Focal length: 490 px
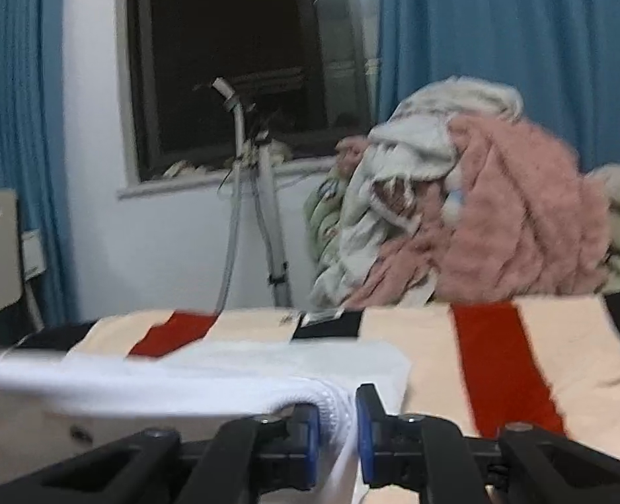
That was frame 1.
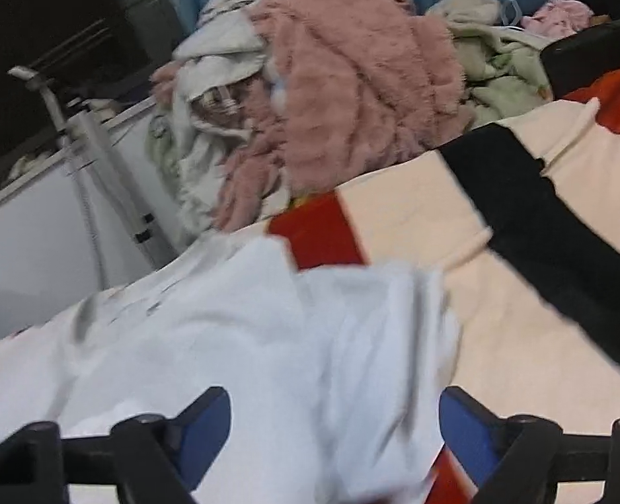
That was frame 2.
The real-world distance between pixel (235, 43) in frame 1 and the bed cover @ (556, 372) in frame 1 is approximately 1.68 m.
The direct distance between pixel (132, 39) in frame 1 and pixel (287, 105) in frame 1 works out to 0.70 m.
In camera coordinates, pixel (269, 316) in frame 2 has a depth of 0.37 m.
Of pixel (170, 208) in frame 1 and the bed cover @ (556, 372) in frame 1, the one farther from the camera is pixel (170, 208) in frame 1.
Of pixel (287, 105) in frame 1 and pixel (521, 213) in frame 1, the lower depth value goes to pixel (521, 213) in frame 1.
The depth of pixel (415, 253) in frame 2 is 0.41 m.
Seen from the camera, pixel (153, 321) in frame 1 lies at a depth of 0.67 m.
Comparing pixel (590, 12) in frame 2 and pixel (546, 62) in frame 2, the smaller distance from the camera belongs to pixel (546, 62) in frame 2.
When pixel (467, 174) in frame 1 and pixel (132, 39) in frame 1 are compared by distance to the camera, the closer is pixel (467, 174) in frame 1.
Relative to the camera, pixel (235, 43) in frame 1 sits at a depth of 1.75 m.
